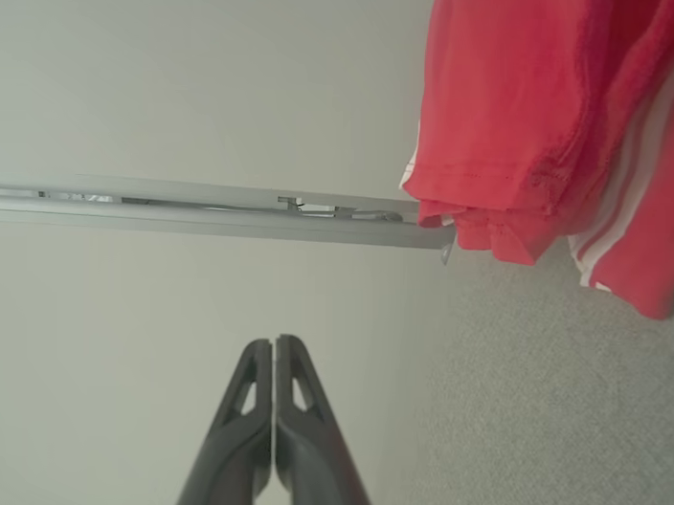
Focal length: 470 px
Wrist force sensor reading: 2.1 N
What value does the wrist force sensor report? The wrist force sensor reports 2.1 N.
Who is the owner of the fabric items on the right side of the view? The photo cannot show who owns them.
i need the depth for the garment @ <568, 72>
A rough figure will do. 20cm
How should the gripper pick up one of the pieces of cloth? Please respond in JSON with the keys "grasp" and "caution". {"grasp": "Pinch a loose fold or edge of the cloth between the fingertips and lift slowly.", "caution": "Avoid catching the neighbouring cloth or dragging the fabric against other surfaces."}
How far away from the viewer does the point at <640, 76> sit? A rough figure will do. 19cm
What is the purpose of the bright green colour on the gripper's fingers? The fingers are dark grey, not green.
